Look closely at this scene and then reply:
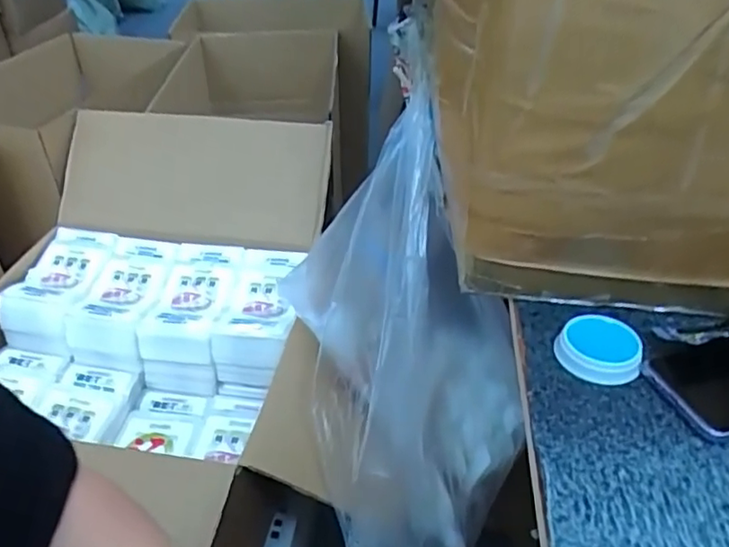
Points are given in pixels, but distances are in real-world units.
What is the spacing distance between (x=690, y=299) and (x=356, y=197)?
14.45 inches

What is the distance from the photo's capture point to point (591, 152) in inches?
17.83

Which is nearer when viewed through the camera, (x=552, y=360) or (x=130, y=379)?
(x=552, y=360)

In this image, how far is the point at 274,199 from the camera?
1.154 metres

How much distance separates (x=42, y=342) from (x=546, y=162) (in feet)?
2.883

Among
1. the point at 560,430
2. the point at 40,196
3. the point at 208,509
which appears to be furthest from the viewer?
the point at 40,196

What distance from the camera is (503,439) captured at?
0.759m

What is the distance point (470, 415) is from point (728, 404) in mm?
343

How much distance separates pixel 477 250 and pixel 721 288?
0.622 ft

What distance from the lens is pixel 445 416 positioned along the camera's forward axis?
799 millimetres

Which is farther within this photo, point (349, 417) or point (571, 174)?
point (349, 417)

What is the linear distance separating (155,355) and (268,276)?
0.752ft

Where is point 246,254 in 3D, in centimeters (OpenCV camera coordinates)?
(-21.1, -3.5, 108.5)

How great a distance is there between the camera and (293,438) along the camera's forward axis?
2.485 ft

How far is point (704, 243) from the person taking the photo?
47.5 centimetres

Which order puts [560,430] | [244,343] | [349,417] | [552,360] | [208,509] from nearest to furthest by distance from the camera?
[560,430] → [552,360] → [208,509] → [349,417] → [244,343]

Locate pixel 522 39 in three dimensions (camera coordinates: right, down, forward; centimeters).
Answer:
(11.8, -17.6, 46.9)

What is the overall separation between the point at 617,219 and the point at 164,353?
2.435 ft

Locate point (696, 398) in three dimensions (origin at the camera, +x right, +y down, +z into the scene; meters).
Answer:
(0.247, 0.093, 0.476)

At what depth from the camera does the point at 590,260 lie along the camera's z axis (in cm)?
50.1

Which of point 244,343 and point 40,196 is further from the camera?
point 40,196

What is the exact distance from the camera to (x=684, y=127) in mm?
429

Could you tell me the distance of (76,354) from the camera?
0.998 metres
